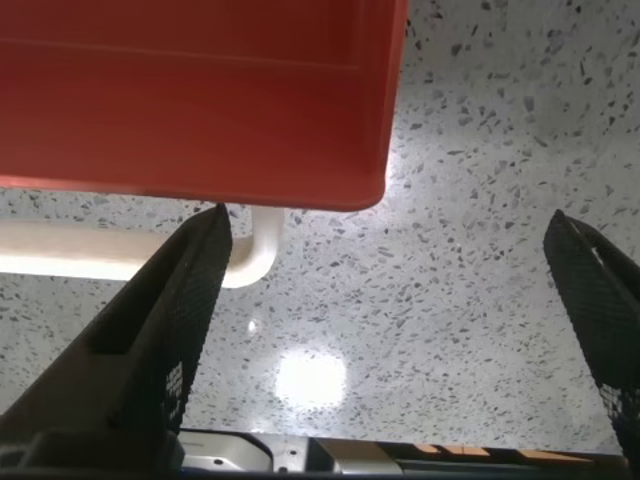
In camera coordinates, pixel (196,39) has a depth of 127 mm.
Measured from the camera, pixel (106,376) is 70 mm away.
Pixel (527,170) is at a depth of 145 mm.
